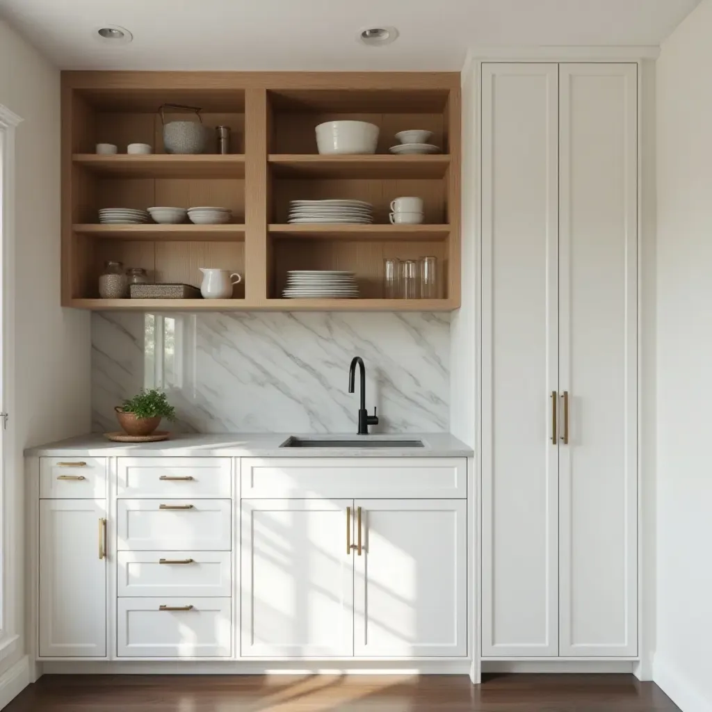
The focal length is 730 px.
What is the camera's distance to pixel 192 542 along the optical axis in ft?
9.36

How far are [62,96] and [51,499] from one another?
1.67 m

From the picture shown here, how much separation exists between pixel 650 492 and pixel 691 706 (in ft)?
2.45

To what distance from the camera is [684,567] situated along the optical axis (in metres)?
2.59

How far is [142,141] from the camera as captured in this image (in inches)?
135

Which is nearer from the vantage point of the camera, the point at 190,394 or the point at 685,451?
the point at 685,451

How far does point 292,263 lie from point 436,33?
47.6 inches

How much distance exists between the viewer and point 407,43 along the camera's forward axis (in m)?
2.80

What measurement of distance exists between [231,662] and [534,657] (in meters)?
1.19

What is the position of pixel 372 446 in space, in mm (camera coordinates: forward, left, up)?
(3348, -75, -411)

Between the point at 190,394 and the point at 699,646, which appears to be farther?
the point at 190,394

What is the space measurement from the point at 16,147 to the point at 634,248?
2367mm

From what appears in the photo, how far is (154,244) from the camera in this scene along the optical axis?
345 centimetres

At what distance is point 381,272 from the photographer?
3.43m

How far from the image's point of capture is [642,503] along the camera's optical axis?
2.83 m

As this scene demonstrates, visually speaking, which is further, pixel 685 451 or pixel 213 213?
pixel 213 213

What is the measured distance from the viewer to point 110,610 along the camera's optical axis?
285cm

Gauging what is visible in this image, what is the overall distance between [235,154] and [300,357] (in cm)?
99

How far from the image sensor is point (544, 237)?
2.83m

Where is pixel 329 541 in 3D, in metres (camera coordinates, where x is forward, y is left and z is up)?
(2.85, 0.10, -0.72)

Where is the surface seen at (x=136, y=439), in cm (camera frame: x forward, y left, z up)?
(305, 91, -35)
